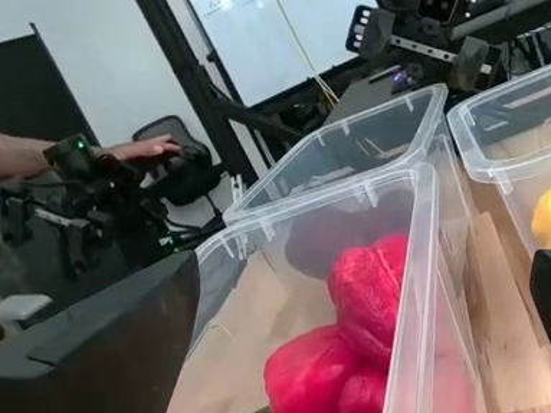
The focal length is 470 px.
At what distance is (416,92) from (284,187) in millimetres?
191

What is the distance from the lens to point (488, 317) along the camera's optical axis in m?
0.359

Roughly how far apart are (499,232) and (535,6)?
2.200 feet

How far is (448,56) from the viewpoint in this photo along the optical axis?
51.8 cm

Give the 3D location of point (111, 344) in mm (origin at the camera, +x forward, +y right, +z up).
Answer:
(75, -25, -21)

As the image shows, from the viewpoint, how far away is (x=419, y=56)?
1.750ft

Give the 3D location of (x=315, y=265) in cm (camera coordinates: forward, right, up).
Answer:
(36.5, 3.2, -4.6)

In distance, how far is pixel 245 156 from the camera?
0.813 metres

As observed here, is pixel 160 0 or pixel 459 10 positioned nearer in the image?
pixel 459 10

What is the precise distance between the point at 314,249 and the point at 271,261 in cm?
3.7

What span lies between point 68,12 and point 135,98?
0.713m

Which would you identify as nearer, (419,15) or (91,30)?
(419,15)

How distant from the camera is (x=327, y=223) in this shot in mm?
346

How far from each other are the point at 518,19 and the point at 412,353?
97.6cm

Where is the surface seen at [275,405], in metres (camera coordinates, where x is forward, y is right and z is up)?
(0.301, 0.001, -0.125)

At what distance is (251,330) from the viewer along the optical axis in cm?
41.8

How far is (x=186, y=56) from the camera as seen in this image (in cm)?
76.0

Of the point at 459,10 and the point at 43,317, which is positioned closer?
the point at 459,10

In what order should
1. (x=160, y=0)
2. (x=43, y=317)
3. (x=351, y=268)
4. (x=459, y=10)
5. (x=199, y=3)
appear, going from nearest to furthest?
(x=351, y=268), (x=459, y=10), (x=160, y=0), (x=43, y=317), (x=199, y=3)

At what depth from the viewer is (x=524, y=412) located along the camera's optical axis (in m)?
0.271

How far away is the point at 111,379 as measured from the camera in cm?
7.5

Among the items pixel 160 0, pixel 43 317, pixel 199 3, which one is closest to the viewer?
pixel 160 0
